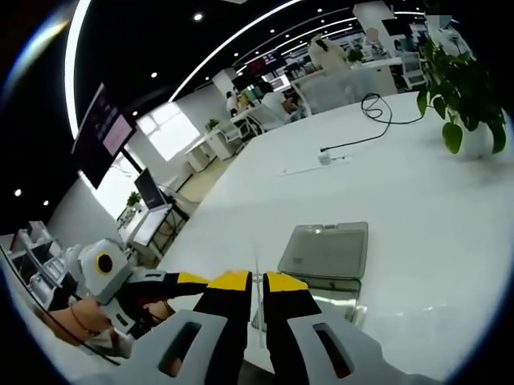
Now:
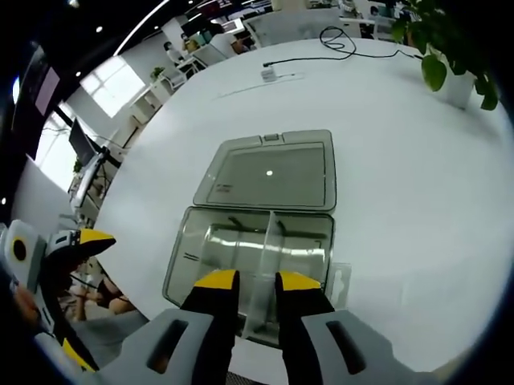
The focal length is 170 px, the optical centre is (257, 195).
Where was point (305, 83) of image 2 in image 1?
[352, 167]
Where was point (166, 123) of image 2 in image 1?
[236, 190]
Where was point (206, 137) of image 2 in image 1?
[278, 214]
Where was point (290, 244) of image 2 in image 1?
[336, 295]
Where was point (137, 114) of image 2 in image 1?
[192, 161]
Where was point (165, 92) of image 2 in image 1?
[220, 145]
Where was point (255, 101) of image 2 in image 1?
[315, 185]
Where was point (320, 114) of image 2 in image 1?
[363, 201]
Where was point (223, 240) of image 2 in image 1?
hidden
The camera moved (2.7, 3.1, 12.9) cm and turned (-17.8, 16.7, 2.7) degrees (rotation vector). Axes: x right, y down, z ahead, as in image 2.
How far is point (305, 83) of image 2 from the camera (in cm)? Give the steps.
Same point in image 1: (352, 167)
Lens distortion: too large to triangulate
Depth ≈ 33.0 cm
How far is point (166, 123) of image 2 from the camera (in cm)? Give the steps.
Same point in image 1: (236, 190)
Lens distortion: too large to triangulate
Depth ≈ 53.1 cm
